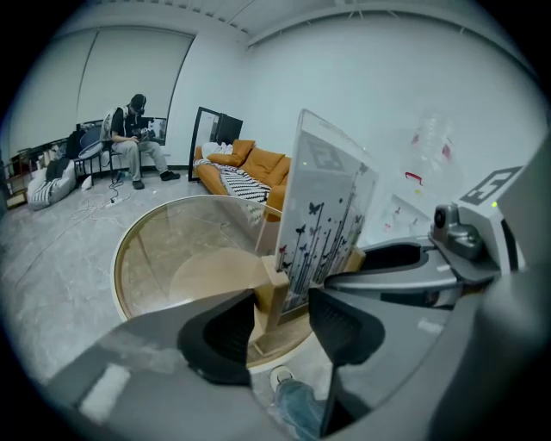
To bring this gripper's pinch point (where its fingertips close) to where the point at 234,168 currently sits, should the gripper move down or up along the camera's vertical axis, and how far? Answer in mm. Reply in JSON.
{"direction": "up", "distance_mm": 647}

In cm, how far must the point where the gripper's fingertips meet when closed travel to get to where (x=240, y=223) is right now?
51.2

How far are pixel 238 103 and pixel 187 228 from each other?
235.1 centimetres

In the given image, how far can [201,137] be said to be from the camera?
54.08 inches

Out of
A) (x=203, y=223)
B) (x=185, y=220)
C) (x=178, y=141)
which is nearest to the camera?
(x=185, y=220)

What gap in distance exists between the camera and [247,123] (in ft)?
5.180

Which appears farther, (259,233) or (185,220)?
(259,233)

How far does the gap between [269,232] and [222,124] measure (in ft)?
5.844

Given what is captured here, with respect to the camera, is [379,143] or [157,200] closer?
[379,143]

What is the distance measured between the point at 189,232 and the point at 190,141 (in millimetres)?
2254

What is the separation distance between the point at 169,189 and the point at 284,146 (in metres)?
1.428

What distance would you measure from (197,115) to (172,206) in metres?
1.570

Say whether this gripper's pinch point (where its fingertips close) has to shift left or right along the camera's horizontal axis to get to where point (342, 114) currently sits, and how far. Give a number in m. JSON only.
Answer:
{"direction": "right", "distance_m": 0.500}

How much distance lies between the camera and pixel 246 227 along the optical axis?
0.607 metres

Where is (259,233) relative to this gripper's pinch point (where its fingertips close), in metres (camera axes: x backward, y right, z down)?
(-0.519, -0.096, 0.005)

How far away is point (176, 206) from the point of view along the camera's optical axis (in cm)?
40.1

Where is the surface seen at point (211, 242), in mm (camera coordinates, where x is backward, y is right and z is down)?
(-547, -299, 93)

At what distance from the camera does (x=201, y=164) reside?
4.319 ft

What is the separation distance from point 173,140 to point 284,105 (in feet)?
6.161

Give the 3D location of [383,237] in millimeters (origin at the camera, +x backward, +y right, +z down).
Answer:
(-576, 561, 81)

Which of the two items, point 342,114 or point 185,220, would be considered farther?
point 342,114

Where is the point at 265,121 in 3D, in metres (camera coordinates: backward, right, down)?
(-1.344, -0.145, -1.213)

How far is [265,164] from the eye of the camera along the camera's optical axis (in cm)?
117.6

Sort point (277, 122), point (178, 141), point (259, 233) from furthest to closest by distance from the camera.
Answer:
point (178, 141), point (277, 122), point (259, 233)

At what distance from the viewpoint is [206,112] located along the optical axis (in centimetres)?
122.0

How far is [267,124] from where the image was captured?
4.374 ft

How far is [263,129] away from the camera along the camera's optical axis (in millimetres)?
1397
